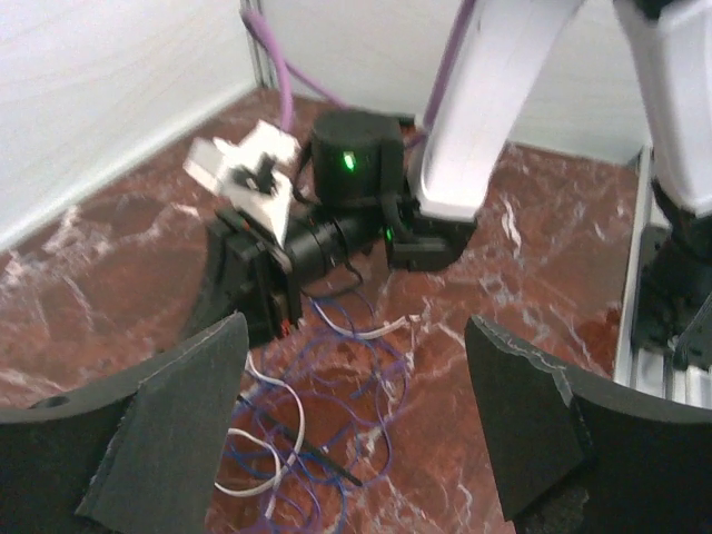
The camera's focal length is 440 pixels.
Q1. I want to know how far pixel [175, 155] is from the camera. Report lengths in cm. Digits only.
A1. 69.1

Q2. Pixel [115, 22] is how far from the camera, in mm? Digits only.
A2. 606

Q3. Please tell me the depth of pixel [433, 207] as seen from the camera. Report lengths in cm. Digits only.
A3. 36.3

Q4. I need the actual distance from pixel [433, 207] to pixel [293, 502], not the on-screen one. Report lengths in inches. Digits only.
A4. 10.2

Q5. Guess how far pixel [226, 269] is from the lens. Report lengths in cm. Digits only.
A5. 30.9

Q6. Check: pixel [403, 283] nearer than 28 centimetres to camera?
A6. No.

